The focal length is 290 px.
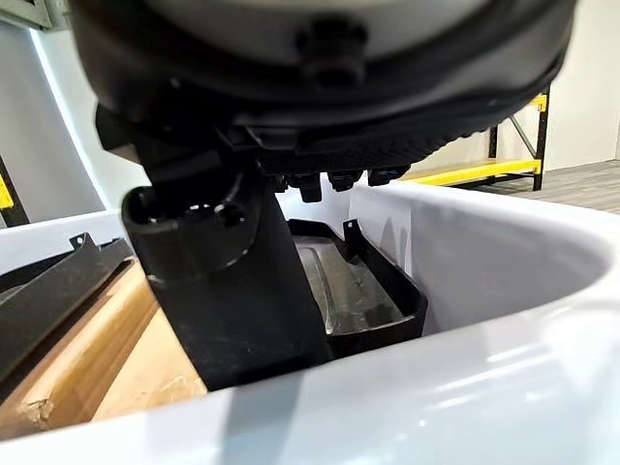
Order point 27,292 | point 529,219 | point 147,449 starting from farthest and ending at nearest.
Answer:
point 27,292, point 529,219, point 147,449

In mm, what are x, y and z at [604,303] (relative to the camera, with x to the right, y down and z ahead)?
(62, 13, 60)

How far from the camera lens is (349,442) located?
0.137ft

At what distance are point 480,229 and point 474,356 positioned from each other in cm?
8.4

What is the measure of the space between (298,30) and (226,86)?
0.014 metres

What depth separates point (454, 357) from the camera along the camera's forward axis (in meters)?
0.051

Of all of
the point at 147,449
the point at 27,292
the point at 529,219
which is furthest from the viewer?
the point at 27,292

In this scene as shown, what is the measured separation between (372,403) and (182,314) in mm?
39

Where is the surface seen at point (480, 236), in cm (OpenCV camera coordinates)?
(7.0, -0.1, 12.0)

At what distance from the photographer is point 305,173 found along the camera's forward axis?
7.3cm

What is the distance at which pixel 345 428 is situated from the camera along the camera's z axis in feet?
0.142

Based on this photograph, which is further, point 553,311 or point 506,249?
point 506,249

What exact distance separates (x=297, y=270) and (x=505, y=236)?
8.6 cm

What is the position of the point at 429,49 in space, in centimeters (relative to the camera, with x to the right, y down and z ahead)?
(1.9, -3.0, 4.6)

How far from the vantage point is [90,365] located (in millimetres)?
159

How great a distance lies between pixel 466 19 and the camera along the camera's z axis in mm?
44

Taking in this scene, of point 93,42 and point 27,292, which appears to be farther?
point 27,292

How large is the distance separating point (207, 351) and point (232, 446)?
0.024 meters

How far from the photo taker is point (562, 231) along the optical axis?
0.089m

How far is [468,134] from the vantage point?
6.4 cm

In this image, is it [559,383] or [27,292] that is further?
[27,292]

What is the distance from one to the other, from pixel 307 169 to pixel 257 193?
1.6 centimetres

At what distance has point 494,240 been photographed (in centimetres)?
11.2
